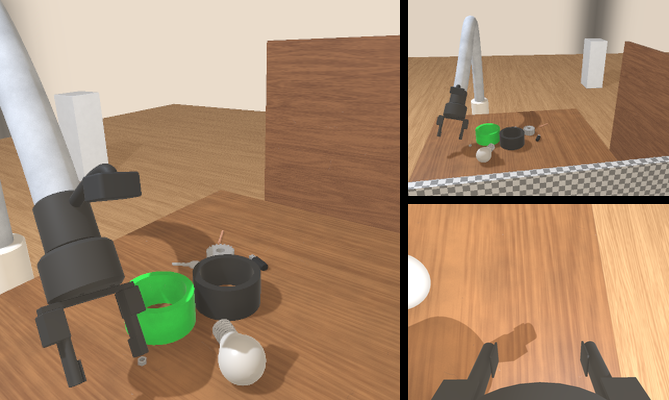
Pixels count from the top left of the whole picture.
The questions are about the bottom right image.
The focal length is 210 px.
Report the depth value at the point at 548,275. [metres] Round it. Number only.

0.25

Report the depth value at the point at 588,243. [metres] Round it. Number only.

0.28

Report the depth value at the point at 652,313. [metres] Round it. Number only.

1.04

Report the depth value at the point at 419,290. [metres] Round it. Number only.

0.18

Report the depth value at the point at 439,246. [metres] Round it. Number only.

0.23

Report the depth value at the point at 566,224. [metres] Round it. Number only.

0.28

